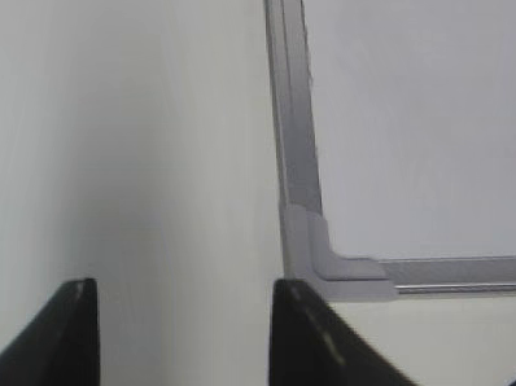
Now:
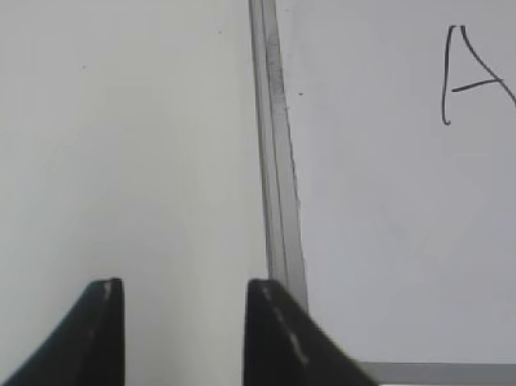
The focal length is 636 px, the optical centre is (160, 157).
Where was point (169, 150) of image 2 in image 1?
[159, 20]
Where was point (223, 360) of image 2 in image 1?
[228, 264]
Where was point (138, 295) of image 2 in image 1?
[134, 197]
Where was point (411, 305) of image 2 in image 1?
[432, 193]
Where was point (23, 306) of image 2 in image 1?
[12, 214]
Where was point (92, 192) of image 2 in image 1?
[75, 77]
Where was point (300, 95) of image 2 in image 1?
out of view
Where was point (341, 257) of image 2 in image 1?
[357, 142]
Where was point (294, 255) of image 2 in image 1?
[305, 143]
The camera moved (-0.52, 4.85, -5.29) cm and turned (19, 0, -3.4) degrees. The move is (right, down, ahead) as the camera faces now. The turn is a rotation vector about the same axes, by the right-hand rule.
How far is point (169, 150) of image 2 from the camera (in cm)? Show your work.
Match in image 1: (159, 20)
Lens distortion: small
With the camera's turn undone = (159, 20) rotated by (-19, 0, 3.4) degrees = (161, 233)
Disparity in y = 233 - 150 = 83 px
Pixels from centre = 233 - 157 = 76 px
Depth = (focal length * move down - pixels from centre * move ahead) / disparity = (636 * 4.85 - 76 * (-5.29)) / 83 = (3084.6 - (-402.04)) / 83 = 3486.64 / 83 = 42.0 cm
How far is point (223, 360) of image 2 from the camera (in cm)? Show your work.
Match in image 1: (228, 264)
Lens distortion: small
With the camera's turn undone = (228, 264) rotated by (-19, 0, 3.4) degrees = (222, 508)
Disparity in y = 508 - 360 = 148 px
Pixels from centre = 508 - 157 = 351 px
Depth = (focal length * move down - pixels from centre * move ahead) / disparity = (636 * 4.85 - 351 * (-5.29)) / 148 = (3084.6 - (-1856.79)) / 148 = 4941.39 / 148 = 33.4 cm
